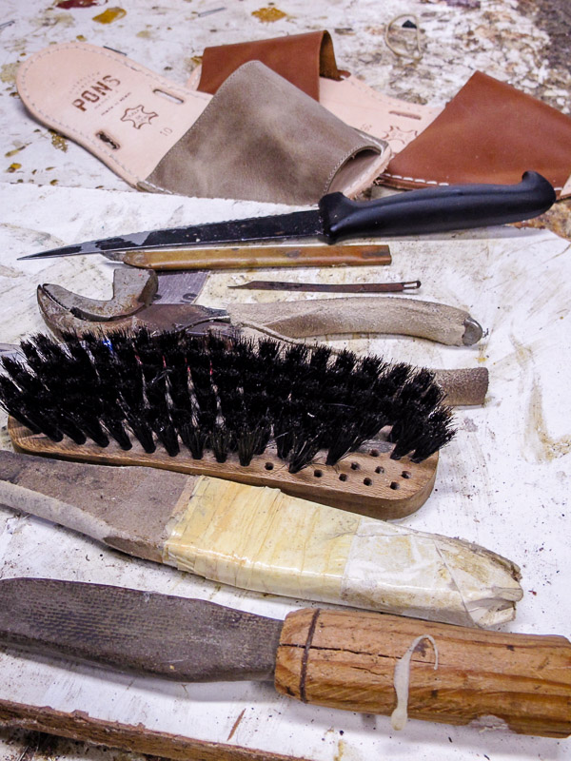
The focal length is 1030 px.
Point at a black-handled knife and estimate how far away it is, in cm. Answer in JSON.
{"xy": [351, 217], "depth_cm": 52.8}
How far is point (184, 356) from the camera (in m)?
0.448
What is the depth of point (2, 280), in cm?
52.3
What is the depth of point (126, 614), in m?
0.392
